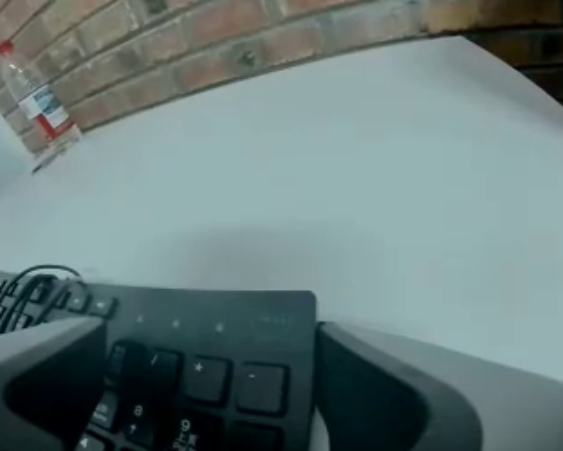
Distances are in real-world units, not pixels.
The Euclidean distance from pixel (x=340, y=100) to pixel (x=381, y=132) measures 3 in.
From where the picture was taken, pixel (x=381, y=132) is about 8 in away.
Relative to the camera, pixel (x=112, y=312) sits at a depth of 4 in.
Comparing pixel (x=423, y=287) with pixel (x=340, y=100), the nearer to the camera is pixel (x=423, y=287).
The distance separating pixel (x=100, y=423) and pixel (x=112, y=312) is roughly 2 in.
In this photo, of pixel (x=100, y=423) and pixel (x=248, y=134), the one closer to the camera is pixel (x=100, y=423).
